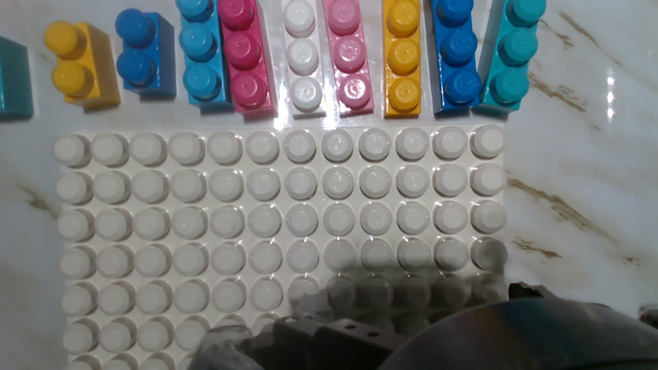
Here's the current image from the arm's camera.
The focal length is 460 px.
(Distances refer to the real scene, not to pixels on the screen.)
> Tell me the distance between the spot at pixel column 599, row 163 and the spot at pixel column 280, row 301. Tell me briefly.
Somewhere around 0.312 m.
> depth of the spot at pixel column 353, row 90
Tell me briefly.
Approximately 0.393 m.
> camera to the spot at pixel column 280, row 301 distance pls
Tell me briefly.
0.396 m.
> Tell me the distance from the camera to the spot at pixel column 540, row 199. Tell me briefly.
0.425 m, roughly.
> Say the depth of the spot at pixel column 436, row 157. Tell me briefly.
0.400 m from the camera.
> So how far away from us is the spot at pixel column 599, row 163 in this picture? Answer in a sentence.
The depth is 0.425 m.
